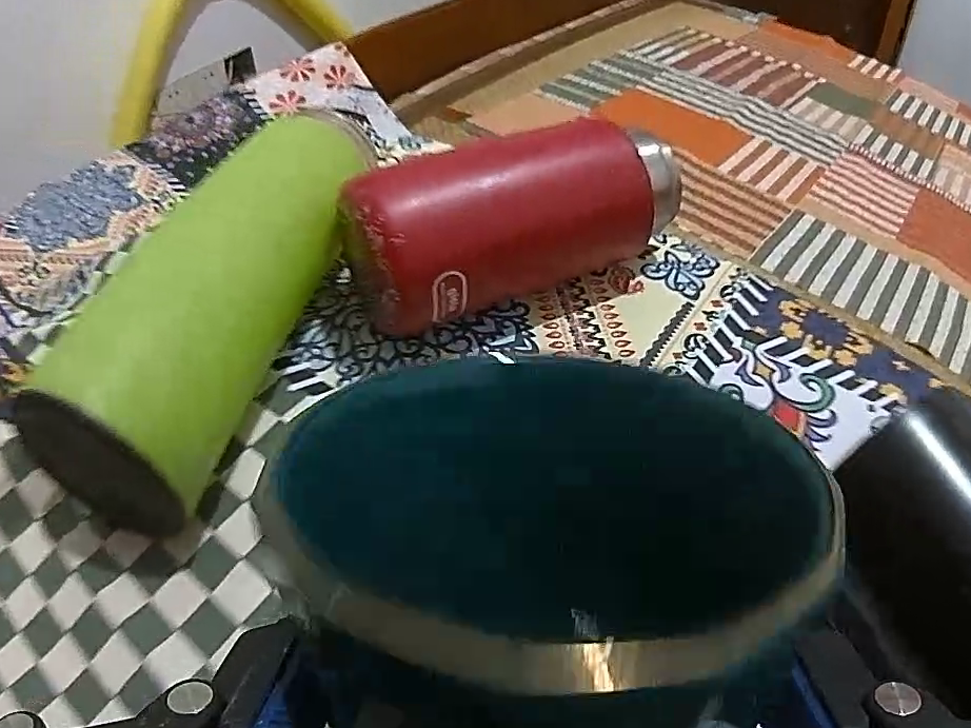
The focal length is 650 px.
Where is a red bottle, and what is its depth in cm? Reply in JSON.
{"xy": [504, 227], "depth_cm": 21.2}
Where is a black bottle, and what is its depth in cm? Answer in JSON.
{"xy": [947, 511], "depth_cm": 12.5}
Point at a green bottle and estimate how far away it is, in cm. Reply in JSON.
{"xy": [199, 300], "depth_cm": 17.0}
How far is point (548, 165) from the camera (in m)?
0.218
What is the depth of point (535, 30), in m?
0.874
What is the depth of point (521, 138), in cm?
22.4
